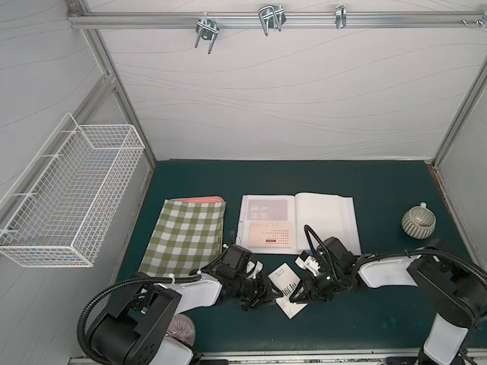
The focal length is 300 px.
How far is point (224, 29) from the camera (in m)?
0.862
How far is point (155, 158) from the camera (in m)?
1.238
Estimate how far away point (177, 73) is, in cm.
96.1
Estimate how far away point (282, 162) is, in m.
1.259
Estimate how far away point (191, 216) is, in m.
1.061
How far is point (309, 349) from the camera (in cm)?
80.8
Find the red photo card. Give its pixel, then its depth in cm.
(258, 210), 106.6 cm
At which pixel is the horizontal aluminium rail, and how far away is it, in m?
(74, 20), 0.782 m
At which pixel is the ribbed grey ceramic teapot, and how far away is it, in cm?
(419, 222), 103.7 cm
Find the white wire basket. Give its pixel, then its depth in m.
(58, 212), 0.691 m
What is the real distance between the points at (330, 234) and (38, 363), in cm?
81.9
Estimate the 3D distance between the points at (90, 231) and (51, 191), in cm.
18.2
